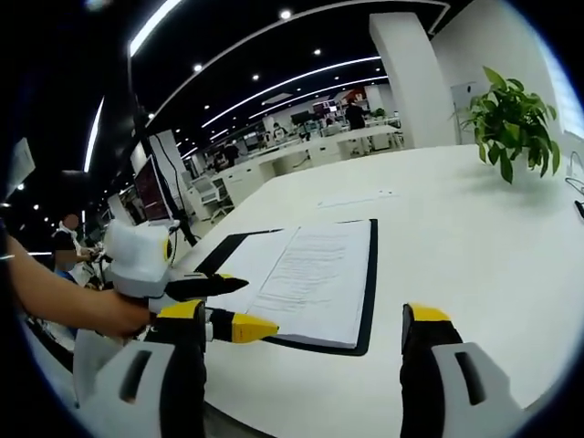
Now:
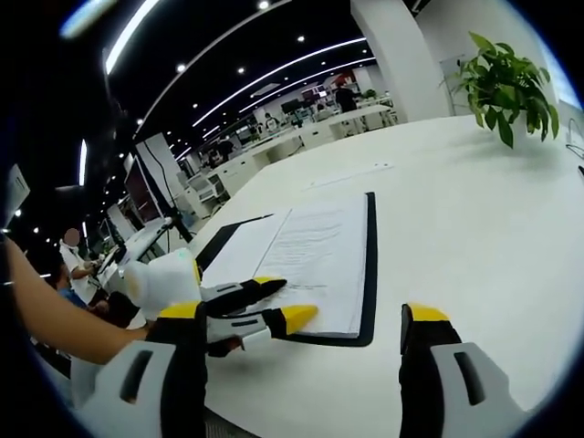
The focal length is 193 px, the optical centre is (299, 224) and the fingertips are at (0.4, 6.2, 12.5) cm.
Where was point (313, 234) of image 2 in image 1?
[319, 253]
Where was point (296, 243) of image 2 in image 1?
[302, 260]
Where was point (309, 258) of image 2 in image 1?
[314, 276]
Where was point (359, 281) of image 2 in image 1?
[359, 298]
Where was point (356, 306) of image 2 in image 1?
[355, 320]
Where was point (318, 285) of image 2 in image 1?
[321, 300]
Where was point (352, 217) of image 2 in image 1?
[356, 242]
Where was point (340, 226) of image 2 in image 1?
[345, 250]
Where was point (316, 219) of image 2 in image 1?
[322, 240]
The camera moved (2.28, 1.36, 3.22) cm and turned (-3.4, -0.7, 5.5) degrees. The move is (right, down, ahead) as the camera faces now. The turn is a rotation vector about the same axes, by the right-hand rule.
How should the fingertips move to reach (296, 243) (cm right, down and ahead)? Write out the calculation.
In image 1: (302, 260)
Lens distortion: too large to triangulate
Depth by eye ~ 34.6 cm
Right of the camera = (x - centre x) * depth / focal length = (296 - 299) * 34.6 / 193 = -0.5 cm
Down from the camera = (y - centre y) * depth / focal length = (243 - 224) * 34.6 / 193 = 3.4 cm
From the fingertips = (right, down, depth) - fingertips = (-0.5, 3.4, 34.6) - (0.4, 6.2, 12.5) = (-0.9, -2.8, 22.1) cm
If I closed now, would that point be between the fingertips? no
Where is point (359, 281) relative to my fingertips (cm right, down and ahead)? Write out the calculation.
In image 1: (359, 298)
Lens distortion: small
Corrected for the turn = (359, 298) rotated by (3.4, 0.7, -5.5) degrees = (367, 279)
Disparity in x = 367 - 359 = 8 px, too small to triangulate
Depth by eye ~ 22.1 cm
Right of the camera ~ 7.3 cm
Down from the camera ~ 7.0 cm
From the fingertips = (right, down, depth) - fingertips = (7.3, 7.0, 22.1) - (0.4, 6.2, 12.5) = (6.9, 0.8, 9.6) cm
If I closed now, would that point be between the fingertips? no
